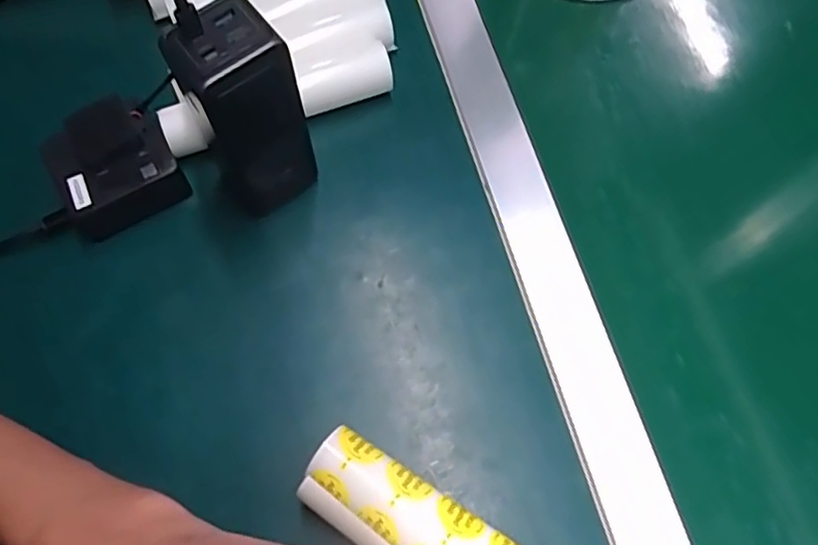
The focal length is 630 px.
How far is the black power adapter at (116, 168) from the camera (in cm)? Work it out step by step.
Edges: (82, 107), (138, 222)
True span ≈ 8.6 cm
Span in pixels = √((138 - 82)² + (222 - 107)²) = 128 px
Depth = focal length · true span / span in pixels = 630 · 8.6 / 128 = 42.3 cm
